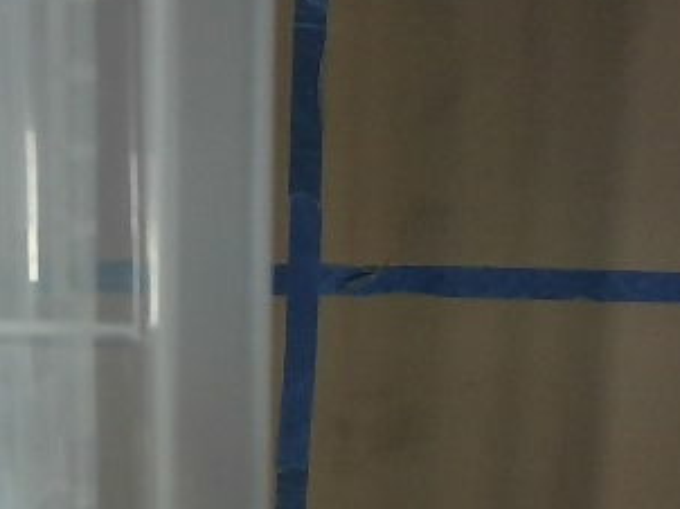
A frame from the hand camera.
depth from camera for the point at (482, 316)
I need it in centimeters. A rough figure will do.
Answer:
Around 33 centimeters
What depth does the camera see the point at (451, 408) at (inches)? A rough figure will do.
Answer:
Around 13 inches
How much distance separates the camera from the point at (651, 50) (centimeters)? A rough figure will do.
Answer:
Around 32 centimeters
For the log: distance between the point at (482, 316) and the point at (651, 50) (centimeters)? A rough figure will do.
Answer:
Around 9 centimeters
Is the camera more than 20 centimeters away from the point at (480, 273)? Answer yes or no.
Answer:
Yes
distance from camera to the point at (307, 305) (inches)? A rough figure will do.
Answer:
Around 13 inches
